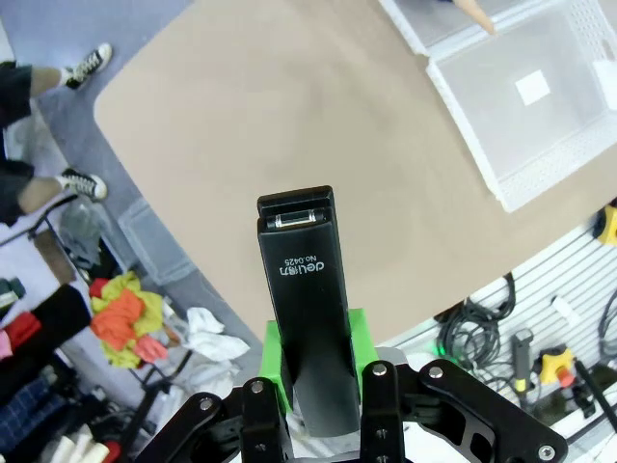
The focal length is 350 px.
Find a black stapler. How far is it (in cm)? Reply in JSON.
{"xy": [303, 289], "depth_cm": 12.8}
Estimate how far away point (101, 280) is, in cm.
140.9
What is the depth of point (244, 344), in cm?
168.4
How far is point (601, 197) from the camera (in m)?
0.45
